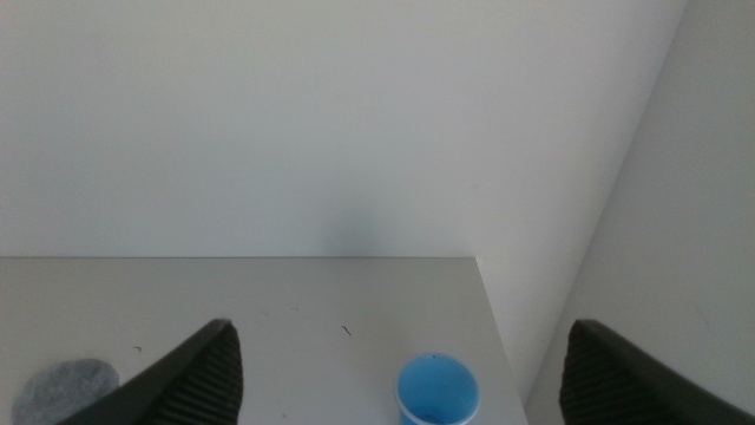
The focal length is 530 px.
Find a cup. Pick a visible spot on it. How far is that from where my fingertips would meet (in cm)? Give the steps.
Where the fingertips would meet: pixel (402, 359), depth ≈ 11.9 cm
Cup: pixel (437, 385), depth ≈ 47.2 cm
Forward = object depth - fingertip depth = 47.2 - 11.9 = 35.3 cm
Right of the fingertips ≈ 5.2 cm
Down from the fingertips ≈ 11.8 cm
Straight-line distance = √(forward² + right² + down²) = √(35.3² + 5.2² + 11.8²) = 37.6 cm
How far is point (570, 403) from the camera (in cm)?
11.5
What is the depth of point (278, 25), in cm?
48.7
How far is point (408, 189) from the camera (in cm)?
60.8
